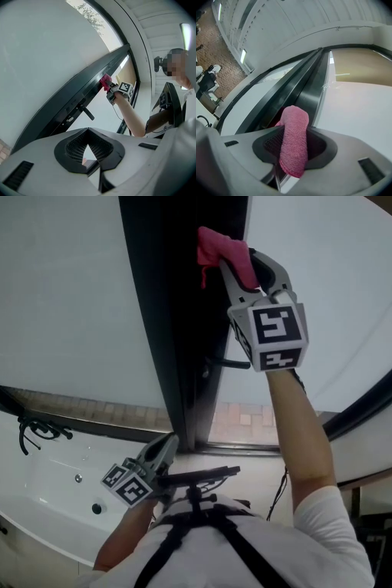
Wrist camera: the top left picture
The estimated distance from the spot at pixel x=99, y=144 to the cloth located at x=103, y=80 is 0.35 m.
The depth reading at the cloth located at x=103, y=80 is 0.38 m.
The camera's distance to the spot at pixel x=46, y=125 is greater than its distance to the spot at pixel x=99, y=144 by 0.10 m.
